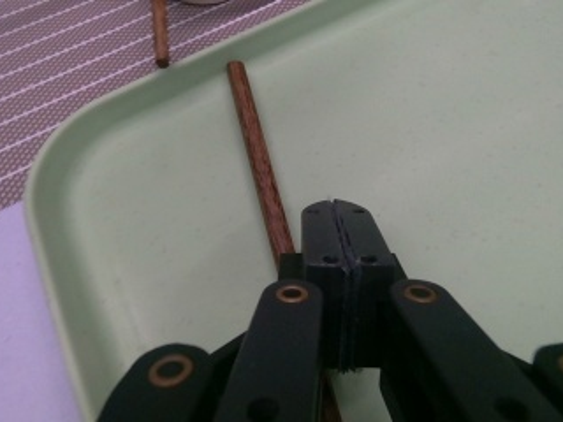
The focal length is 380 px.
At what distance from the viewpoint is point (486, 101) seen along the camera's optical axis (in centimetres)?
13.4

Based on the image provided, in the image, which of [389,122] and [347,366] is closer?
[347,366]

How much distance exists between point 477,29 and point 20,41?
194 mm

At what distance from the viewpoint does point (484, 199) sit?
119 millimetres

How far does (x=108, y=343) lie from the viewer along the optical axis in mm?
107

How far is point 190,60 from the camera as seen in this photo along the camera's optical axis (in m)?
0.140

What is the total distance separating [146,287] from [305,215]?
2.14 inches

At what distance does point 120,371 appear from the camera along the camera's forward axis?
0.339 feet

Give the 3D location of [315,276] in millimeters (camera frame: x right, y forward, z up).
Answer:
(7, 74, -13)

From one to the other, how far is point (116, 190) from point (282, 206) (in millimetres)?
56

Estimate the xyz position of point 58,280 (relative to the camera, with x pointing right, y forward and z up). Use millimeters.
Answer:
(-61, 107, -19)

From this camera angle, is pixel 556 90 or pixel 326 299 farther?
pixel 556 90

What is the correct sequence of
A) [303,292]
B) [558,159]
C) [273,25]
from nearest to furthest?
[303,292] < [558,159] < [273,25]

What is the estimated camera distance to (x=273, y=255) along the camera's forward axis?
0.379ft

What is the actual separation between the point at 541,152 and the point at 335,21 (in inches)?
3.60

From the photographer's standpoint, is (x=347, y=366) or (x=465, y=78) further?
(x=465, y=78)

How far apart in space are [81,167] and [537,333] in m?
0.150

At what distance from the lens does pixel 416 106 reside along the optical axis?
13.6 centimetres

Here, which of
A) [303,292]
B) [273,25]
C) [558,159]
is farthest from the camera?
[273,25]

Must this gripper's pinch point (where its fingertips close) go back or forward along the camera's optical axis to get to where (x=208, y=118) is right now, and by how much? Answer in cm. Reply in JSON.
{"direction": "forward", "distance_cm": 2.7}

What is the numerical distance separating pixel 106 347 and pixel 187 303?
0.024 meters

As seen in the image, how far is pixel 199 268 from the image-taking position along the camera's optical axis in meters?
0.116

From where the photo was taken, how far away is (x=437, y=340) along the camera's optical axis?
0.185 ft

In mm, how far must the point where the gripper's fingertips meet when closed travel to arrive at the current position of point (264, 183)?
27

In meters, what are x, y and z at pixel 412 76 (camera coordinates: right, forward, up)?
(0.049, 0.142, 0.051)

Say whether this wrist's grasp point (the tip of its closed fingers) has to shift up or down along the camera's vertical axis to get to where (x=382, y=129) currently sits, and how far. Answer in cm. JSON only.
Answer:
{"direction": "up", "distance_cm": 3.6}

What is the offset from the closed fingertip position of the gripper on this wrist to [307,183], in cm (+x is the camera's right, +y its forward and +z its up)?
(-0.5, 1.3, 1.6)
